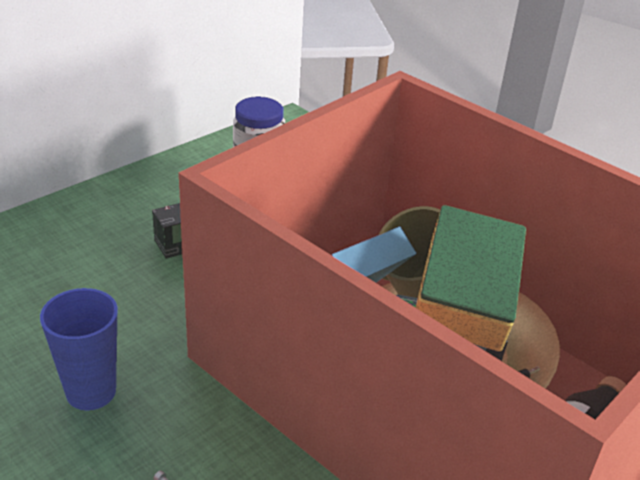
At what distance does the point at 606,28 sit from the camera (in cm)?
364.0

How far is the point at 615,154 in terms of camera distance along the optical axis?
279.1 centimetres

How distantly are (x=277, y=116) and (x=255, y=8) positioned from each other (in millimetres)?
224

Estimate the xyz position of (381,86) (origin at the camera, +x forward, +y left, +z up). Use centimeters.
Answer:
(86.6, -6.3, 15.7)

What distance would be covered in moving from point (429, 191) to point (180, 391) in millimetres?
341

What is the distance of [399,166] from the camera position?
940 mm

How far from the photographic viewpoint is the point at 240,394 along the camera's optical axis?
80.5 centimetres

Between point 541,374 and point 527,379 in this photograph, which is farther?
point 541,374

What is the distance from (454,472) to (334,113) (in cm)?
36.6

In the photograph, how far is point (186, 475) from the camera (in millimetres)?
737

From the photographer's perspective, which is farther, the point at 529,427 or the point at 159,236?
the point at 159,236

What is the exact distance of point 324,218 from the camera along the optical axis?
2.943 ft

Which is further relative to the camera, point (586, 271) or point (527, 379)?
point (586, 271)

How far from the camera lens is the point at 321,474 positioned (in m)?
0.75

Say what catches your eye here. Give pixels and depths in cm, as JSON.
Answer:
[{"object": "cup", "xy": [83, 354], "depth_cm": 73.4}]

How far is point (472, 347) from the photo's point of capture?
569 mm

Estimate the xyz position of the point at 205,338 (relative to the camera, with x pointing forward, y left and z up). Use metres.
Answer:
(0.807, 0.109, -0.094)

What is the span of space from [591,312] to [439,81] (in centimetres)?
240.1
